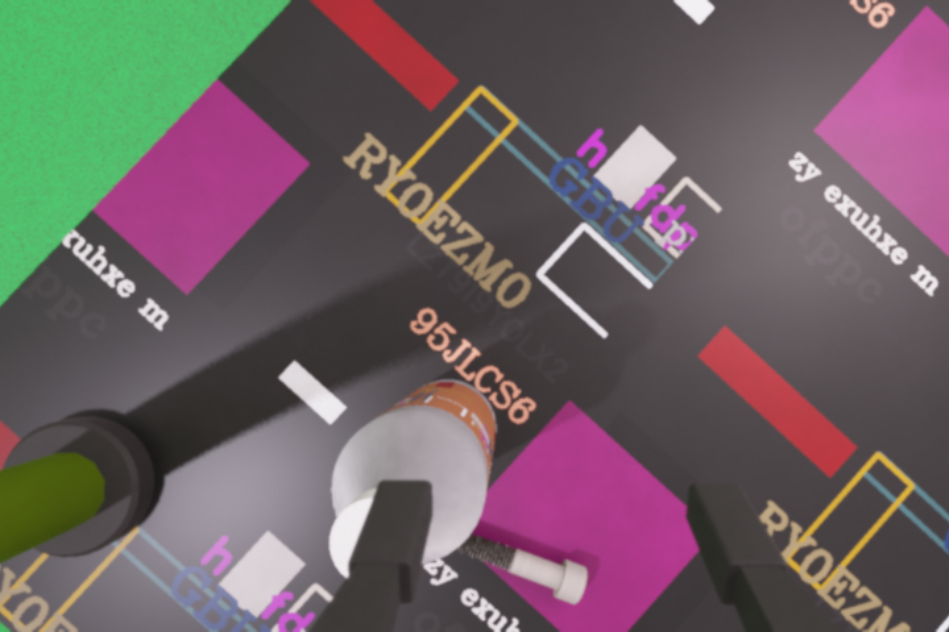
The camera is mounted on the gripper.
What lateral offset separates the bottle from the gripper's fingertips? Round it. For the bottle: 5 cm left.
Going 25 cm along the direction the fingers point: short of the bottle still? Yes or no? no
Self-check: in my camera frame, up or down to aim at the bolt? That's a move down.
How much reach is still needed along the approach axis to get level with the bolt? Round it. Approx. 22 cm.
